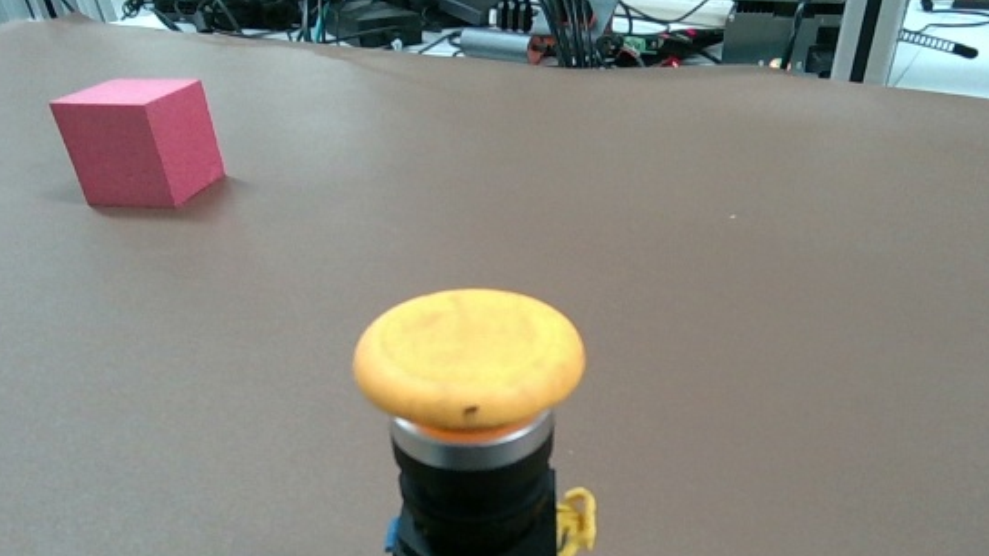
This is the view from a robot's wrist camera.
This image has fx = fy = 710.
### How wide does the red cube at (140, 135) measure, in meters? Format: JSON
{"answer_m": 0.080}

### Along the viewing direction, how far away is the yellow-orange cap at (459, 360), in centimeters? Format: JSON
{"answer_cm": 10.8}

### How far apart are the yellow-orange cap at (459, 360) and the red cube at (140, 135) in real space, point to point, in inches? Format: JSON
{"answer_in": 14.4}

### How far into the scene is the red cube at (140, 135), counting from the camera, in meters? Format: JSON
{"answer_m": 0.385}

